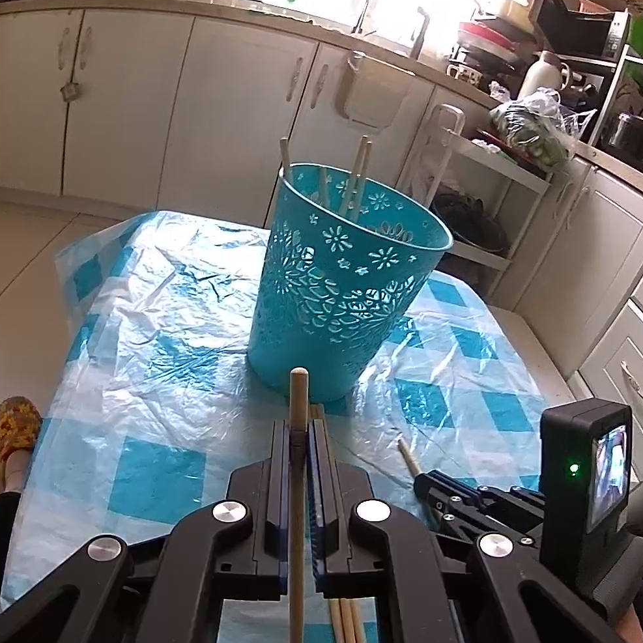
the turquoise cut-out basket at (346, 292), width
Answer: 4.1 inches.
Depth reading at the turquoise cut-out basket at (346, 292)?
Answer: 9.7 inches.
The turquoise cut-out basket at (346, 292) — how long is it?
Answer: 7.6 inches.
